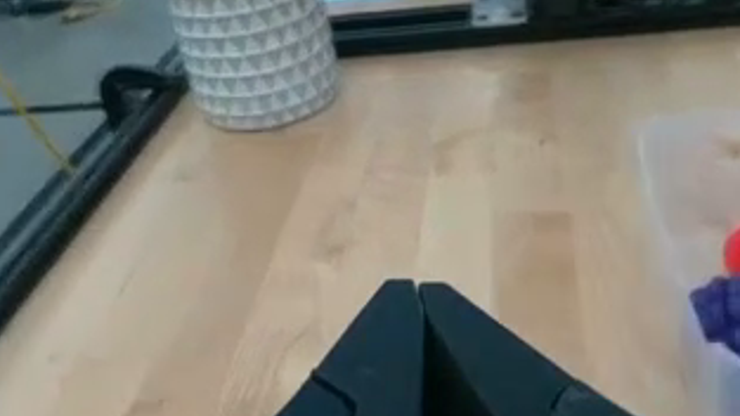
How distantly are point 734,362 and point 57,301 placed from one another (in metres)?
0.392

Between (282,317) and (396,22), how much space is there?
1.372 ft

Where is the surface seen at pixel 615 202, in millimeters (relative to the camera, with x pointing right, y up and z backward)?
(157, 4, -495)

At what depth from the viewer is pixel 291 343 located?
42.8 cm

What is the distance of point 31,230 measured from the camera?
1.754 feet

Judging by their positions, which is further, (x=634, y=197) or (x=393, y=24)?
(x=393, y=24)

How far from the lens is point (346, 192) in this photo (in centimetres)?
54.9

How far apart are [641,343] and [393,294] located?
322 mm

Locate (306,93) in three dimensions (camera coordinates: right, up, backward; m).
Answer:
(-0.055, 0.097, -0.646)

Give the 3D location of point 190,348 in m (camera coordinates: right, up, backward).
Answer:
(-0.103, -0.080, -0.436)

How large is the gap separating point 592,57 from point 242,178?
32.4 centimetres

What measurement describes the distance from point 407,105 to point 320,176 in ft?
0.398

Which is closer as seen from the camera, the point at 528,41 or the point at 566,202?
the point at 566,202

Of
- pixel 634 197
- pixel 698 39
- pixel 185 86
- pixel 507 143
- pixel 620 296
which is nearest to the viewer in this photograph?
pixel 620 296

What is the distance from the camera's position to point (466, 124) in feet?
1.992

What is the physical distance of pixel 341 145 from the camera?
1.992ft

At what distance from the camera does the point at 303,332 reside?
0.435 m

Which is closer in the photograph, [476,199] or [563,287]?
[563,287]

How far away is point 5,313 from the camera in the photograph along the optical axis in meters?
0.477

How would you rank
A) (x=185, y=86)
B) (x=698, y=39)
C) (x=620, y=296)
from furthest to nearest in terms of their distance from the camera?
(x=185, y=86), (x=698, y=39), (x=620, y=296)

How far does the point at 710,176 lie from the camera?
502 millimetres

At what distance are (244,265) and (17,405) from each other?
154 millimetres

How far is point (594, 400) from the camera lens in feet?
0.235
